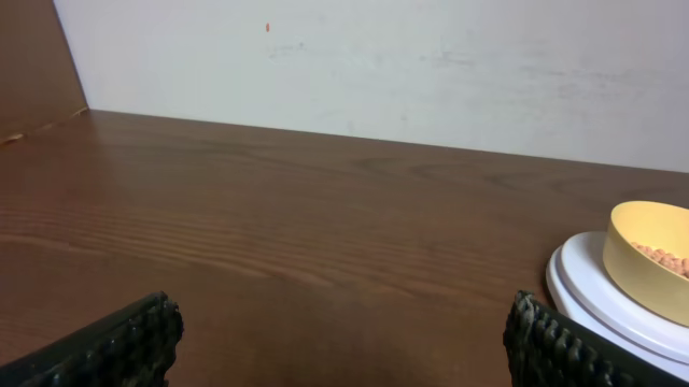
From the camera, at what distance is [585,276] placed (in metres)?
0.29

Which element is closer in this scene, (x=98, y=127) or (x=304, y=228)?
(x=304, y=228)

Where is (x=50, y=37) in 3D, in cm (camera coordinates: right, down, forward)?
(-47.9, -25.3, 55.6)

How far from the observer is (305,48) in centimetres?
55.3

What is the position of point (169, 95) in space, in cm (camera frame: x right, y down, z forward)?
(-31.6, -17.6, 61.5)

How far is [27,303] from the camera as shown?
0.28 m

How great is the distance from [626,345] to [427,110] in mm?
416

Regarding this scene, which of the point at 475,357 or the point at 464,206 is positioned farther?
the point at 464,206

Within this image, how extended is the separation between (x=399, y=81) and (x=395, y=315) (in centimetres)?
39.2

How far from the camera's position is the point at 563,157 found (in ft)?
1.96

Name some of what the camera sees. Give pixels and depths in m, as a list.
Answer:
- bowl (647, 262): 0.250 m

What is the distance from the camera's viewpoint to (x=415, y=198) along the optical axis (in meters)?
0.46

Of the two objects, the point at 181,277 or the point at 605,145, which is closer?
the point at 181,277

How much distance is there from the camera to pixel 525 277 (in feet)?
1.14

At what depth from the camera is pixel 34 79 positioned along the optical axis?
54.3 centimetres

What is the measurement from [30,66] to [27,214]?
30.7 centimetres

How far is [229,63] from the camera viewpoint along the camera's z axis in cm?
57.6

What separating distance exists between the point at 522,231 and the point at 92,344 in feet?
1.41
